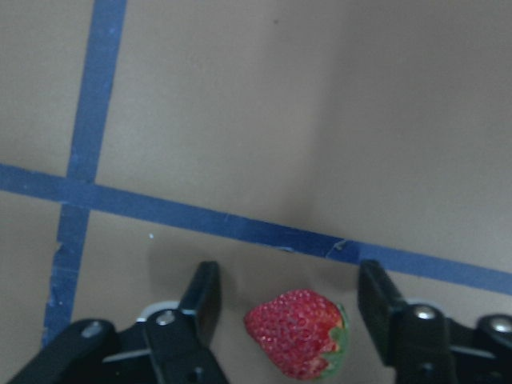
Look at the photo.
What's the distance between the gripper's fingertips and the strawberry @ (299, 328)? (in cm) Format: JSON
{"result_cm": 2.9}
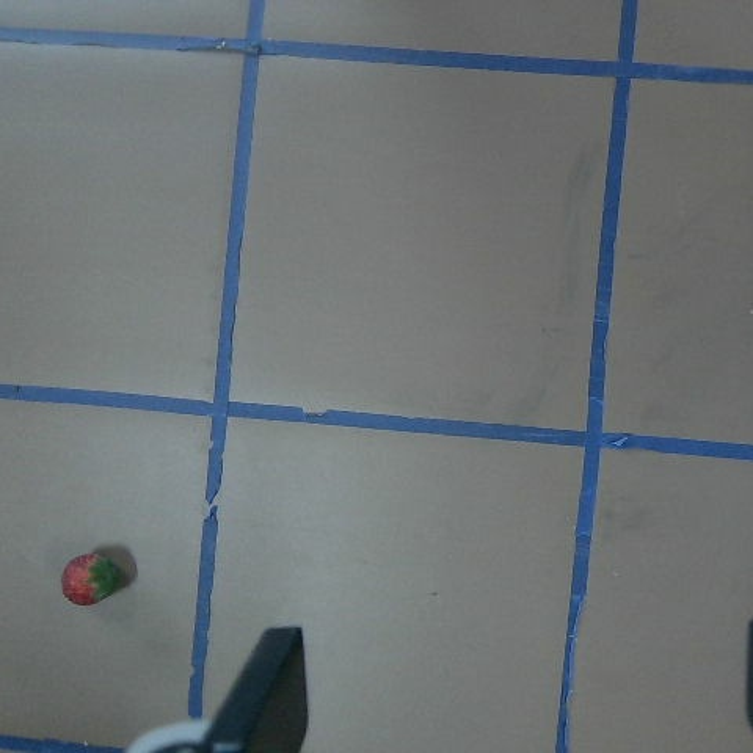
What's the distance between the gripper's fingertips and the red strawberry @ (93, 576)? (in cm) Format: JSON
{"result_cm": 39.1}
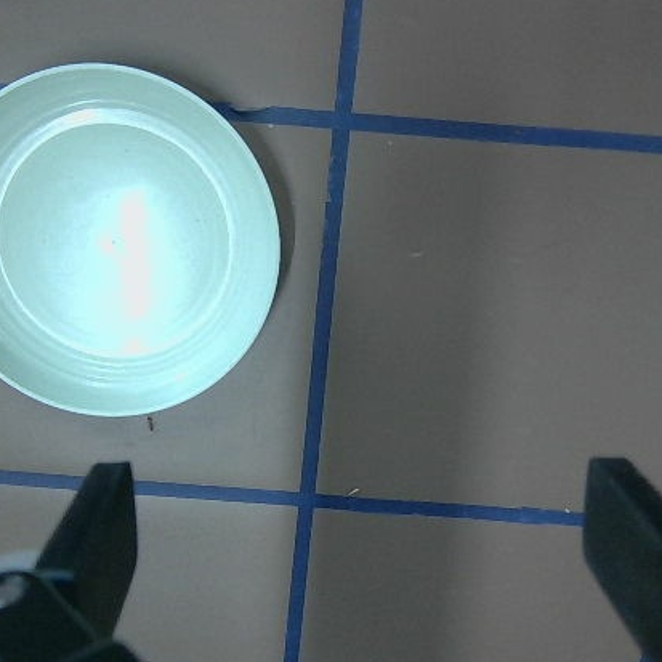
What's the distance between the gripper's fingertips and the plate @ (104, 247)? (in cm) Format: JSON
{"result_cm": 31.4}
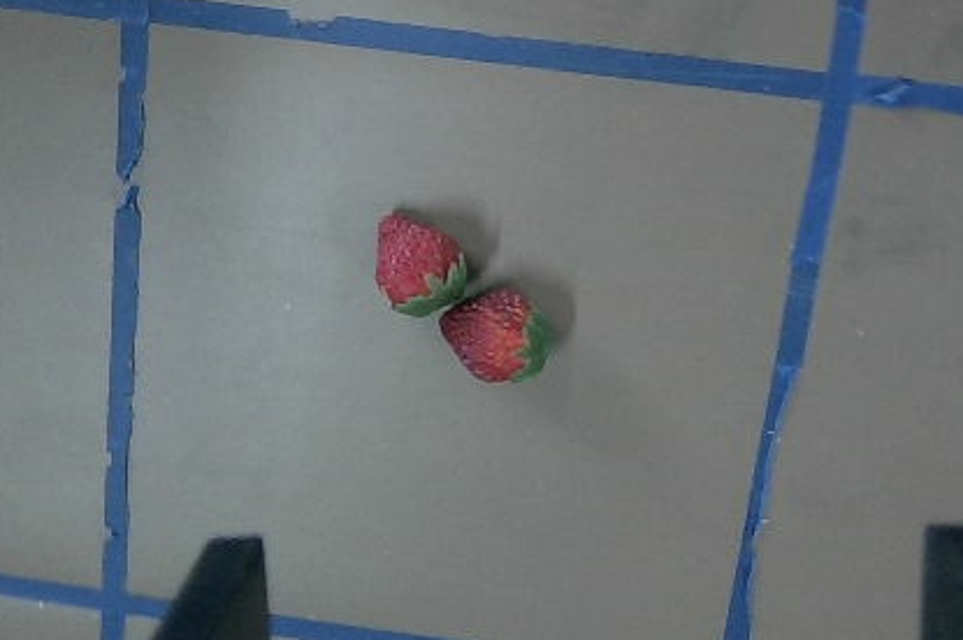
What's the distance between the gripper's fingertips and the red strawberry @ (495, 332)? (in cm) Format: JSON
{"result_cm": 20.5}
